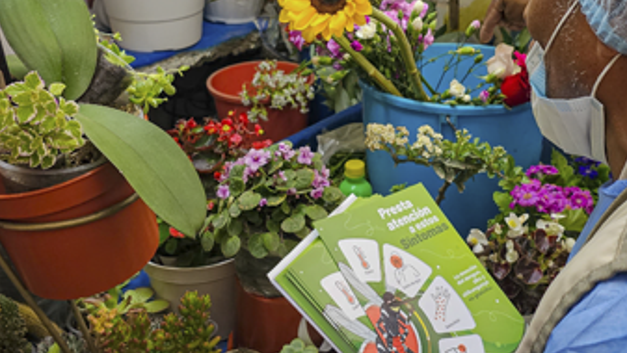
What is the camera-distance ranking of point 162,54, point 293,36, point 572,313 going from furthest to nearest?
1. point 162,54
2. point 293,36
3. point 572,313

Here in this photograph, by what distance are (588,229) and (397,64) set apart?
0.62 m

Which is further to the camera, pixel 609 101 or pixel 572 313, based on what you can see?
pixel 609 101

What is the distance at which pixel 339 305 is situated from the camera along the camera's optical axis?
90 cm

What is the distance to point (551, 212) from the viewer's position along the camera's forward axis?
1.15 metres

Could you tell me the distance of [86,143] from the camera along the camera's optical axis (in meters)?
0.73

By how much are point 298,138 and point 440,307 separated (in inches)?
29.7

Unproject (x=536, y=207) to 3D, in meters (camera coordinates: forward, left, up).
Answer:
(1.16, -0.38, -0.05)

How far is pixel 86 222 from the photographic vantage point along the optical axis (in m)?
0.71

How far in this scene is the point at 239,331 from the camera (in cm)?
129

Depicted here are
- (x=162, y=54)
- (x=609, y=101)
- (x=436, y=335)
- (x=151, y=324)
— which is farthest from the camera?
(x=162, y=54)

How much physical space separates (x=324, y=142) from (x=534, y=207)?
22.2 inches

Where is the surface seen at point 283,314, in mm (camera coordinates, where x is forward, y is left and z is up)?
(1206, 50, -240)

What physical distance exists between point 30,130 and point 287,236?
62cm

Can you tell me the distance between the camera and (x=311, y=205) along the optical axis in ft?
3.92

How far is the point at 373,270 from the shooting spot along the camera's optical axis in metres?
0.94

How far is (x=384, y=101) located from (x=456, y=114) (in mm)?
156

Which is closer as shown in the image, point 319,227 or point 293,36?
point 319,227

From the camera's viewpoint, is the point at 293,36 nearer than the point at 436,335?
No

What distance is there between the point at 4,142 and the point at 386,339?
1.67 feet

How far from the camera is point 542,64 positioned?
0.88 m

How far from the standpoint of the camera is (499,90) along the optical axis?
1.29 meters

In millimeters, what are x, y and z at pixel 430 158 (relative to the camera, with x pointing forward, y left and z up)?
(1191, -206, 31)
